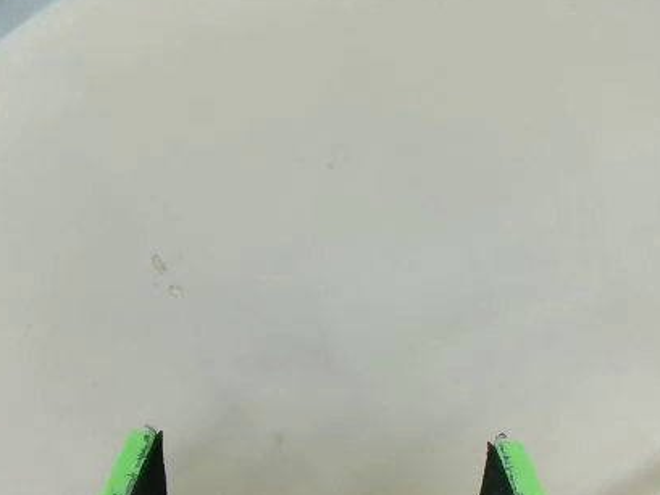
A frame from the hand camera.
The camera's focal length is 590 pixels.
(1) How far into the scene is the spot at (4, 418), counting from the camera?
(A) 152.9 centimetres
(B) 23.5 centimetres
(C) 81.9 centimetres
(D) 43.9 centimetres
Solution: B
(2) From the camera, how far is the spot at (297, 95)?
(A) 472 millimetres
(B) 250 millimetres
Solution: B
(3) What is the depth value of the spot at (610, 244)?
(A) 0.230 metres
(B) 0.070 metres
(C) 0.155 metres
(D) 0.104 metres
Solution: A
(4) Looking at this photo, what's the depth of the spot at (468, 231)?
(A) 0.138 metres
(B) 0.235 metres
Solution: B
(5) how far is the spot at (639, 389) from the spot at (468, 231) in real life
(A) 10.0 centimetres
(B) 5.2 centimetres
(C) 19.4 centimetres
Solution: A
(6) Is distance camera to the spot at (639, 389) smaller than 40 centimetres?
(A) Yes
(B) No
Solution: A
